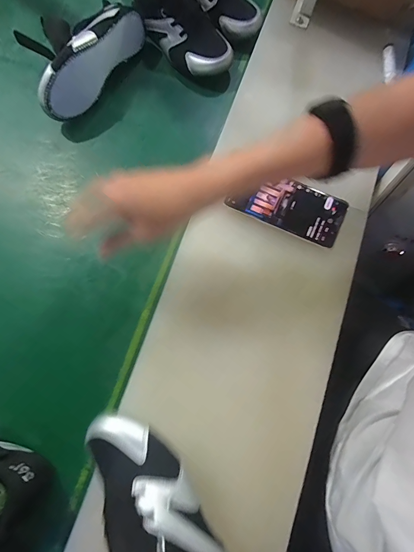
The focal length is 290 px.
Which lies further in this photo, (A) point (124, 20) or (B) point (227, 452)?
(A) point (124, 20)

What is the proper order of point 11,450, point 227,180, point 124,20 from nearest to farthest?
point 227,180 < point 11,450 < point 124,20

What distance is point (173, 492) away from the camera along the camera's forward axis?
0.916ft

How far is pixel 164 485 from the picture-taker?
0.920 feet

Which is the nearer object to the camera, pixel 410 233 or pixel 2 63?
pixel 410 233

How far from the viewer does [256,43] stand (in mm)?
491

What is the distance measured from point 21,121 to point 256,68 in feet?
1.310

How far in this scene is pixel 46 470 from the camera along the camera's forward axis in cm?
36.5

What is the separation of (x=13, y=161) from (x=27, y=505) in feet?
1.624

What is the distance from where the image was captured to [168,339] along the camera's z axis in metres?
0.400

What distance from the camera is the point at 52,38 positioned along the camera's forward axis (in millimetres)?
483

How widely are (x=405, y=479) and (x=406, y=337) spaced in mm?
204

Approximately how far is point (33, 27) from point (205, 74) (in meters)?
0.337

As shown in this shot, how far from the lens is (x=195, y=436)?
36.6 cm

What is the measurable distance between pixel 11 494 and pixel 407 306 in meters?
0.694

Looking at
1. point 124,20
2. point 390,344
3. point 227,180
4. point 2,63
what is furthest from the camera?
point 2,63

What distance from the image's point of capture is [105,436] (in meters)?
0.300

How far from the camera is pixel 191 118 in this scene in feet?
1.626

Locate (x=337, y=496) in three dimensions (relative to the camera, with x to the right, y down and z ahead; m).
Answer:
(0.173, 0.293, 0.379)

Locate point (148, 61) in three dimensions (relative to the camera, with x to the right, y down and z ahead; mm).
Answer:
(-107, -387, 533)

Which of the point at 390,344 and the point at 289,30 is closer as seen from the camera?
the point at 390,344

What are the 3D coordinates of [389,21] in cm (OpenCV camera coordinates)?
(29.4, -41.0, 48.0)

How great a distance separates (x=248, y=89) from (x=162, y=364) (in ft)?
1.426
